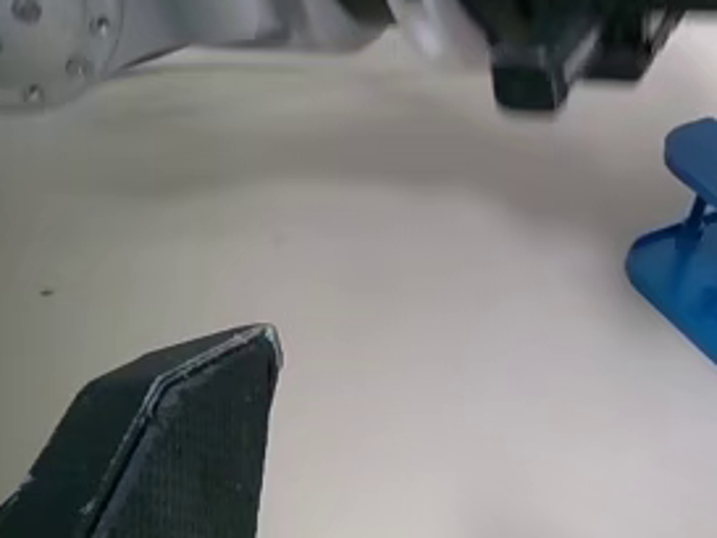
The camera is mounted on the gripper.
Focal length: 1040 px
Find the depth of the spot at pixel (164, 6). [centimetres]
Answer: Roughly 23.9 cm.
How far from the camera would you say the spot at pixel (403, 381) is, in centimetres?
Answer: Roughly 25.2 cm.
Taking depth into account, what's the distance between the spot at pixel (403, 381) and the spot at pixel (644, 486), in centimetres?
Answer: Roughly 6.3 cm.
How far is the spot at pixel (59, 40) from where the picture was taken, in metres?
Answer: Roughly 0.228 m.
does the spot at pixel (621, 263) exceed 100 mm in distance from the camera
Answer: Yep.
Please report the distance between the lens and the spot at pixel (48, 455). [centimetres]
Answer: Roughly 7.6 cm.
